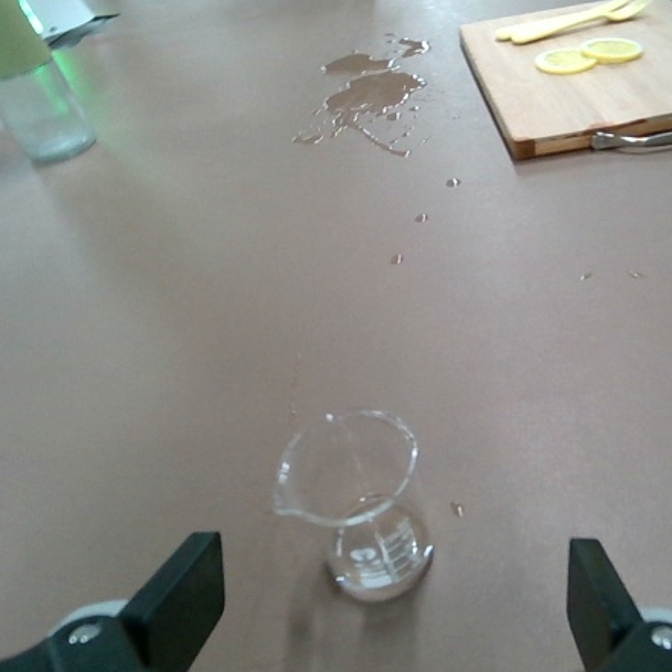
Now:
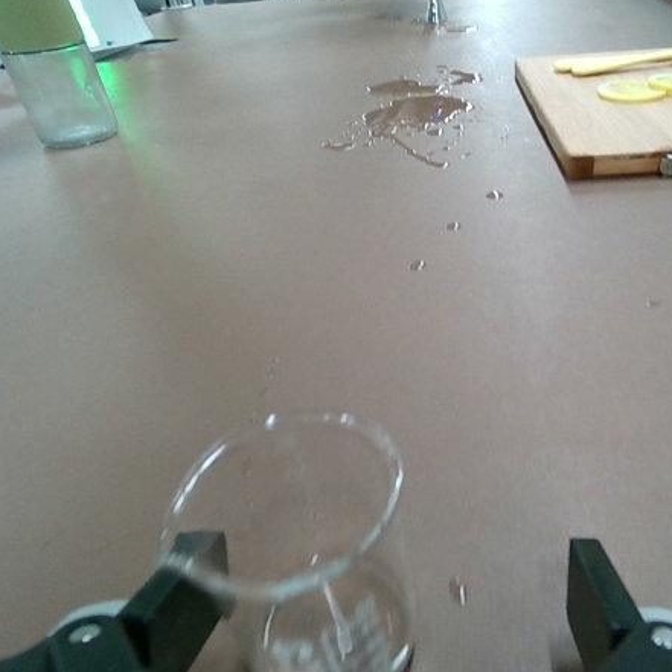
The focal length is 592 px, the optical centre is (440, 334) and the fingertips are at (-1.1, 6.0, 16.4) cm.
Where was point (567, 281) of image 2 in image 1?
[521, 263]
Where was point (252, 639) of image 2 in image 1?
[326, 550]
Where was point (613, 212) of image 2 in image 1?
[554, 191]
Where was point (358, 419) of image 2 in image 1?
[385, 412]
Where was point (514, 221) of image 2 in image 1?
[472, 208]
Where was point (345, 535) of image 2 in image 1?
[383, 484]
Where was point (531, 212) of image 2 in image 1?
[485, 197]
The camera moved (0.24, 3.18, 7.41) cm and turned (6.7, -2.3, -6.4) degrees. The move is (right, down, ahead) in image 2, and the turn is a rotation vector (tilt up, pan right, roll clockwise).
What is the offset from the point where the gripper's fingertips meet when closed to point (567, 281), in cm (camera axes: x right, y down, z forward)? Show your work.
In image 1: (521, 263)
Lens distortion: small
Corrected for the turn = (521, 263) rotated by (-6.7, 2.3, 6.4) degrees = (548, 343)
Parallax in y = 343 - 281 = 62 px
Pixels from centre = 343 - 334 = 9 px
Depth = (focal length * move down - pixels from centre * move ahead) / parallax = (592 * 3.18 - 9 * 7.41) / 62 = (1882.56 - 66.69) / 62 = 1815.87 / 62 = 29.3 cm
Right of the camera = (x - centre x) * depth / focal length = (567 - 440) * 29.3 / 592 = 6.3 cm
Down from the camera = (y - centre y) * depth / focal length = (281 - 334) * 29.3 / 592 = -2.6 cm
From the fingertips = (right, down, depth) - fingertips = (6.3, -2.6, 29.3) - (-1.1, 6.0, 16.4) = (7.4, -8.6, 12.9) cm
Between the fingers? no
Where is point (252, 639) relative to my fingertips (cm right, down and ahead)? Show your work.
In image 1: (326, 550)
Lens distortion: small
Corrected for the turn = (326, 550) rotated by (-6.7, 2.3, 6.4) degrees = (317, 616)
Parallax in x = 317 - 252 = 65 px
Pixels from centre = 317 - 440 = -123 px
Depth = (focal length * move right - pixels from centre * move ahead) / parallax = (592 * 0.24 - (-123) * 7.41) / 65 = (142.08 - (-911.43)) / 65 = 1053.51 / 65 = 16.2 cm
Right of the camera = (x - centre x) * depth / focal length = (252 - 440) * 16.2 / 592 = -5.1 cm
Down from the camera = (y - centre y) * depth / focal length = (639 - 334) * 16.2 / 592 = 8.3 cm
From the fingertips = (right, down, depth) - fingertips = (-5.1, 8.3, 16.2) - (-1.1, 6.0, 16.4) = (-4.0, 2.3, -0.2) cm
Between the fingers? no
